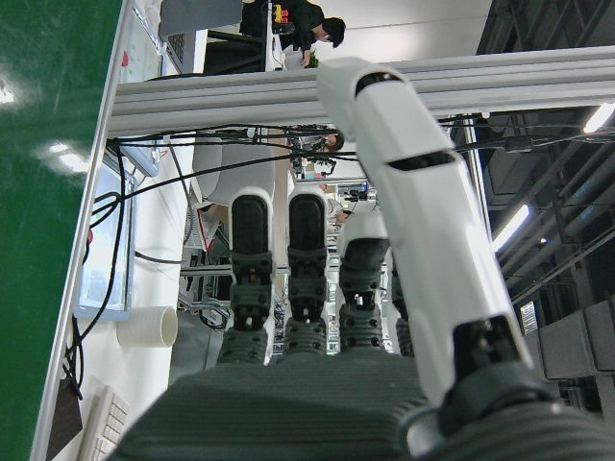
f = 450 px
Question: Depth estimate for pixel (94, 146), please.
[A] 25.7 inches
[B] 13.8 inches
Answer: [B]

Question: Depth estimate for pixel (282, 105), please.
[A] 20.4 inches
[B] 8.7 inches
[C] 31.1 inches
[D] 13.3 inches
Answer: [A]

Question: Depth estimate for pixel (396, 124), please.
[A] 9.2 inches
[B] 6.4 inches
[C] 19.4 inches
[D] 13.4 inches
Answer: [B]

Question: Depth estimate for pixel (231, 388), please.
[A] 1.5 inches
[B] 5.4 inches
[C] 0.8 inches
[D] 2.8 inches
Answer: [B]

Question: Depth estimate for pixel (38, 416), please.
[A] 16.3 inches
[B] 10.6 inches
Answer: [B]

